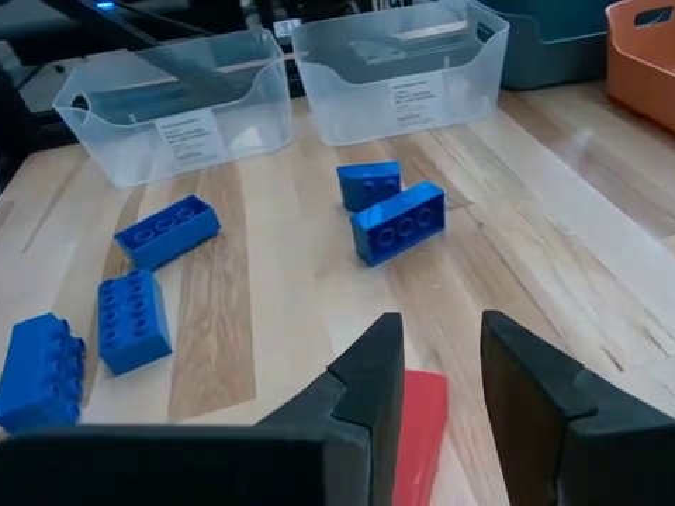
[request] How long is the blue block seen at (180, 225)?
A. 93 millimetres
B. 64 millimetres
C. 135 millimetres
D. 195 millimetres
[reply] B
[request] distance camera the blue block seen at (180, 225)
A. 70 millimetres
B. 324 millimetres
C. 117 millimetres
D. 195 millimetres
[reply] B
